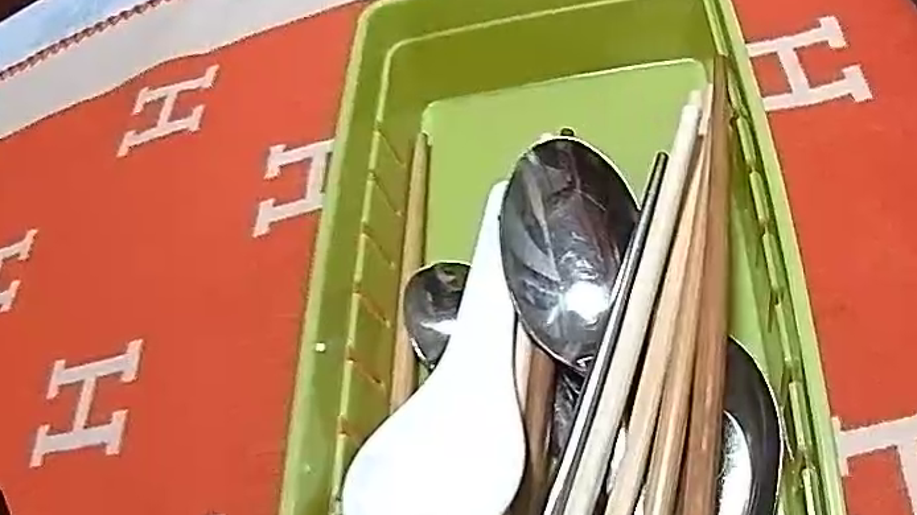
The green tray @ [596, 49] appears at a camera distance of 268 mm.
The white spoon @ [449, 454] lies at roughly 193 mm from the camera.
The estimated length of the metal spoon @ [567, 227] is 54 mm.
